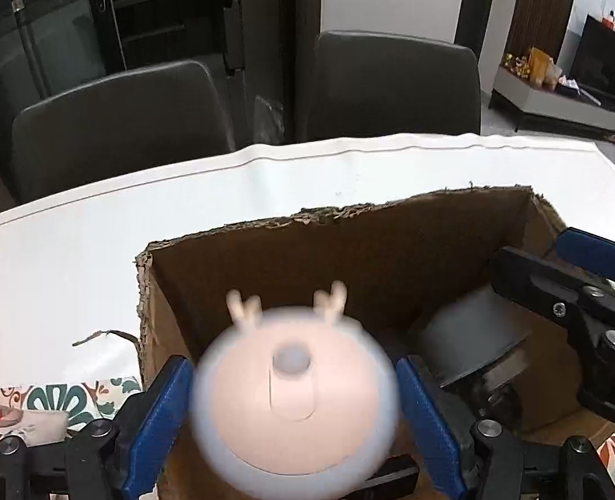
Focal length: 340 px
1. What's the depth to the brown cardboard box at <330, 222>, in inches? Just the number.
6.3
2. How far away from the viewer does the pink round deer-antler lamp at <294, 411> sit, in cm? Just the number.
8.9
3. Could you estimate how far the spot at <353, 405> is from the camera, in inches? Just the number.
3.7
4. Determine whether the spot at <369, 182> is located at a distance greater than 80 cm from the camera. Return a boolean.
false
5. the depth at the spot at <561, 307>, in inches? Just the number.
3.3
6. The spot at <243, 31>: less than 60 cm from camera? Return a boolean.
false
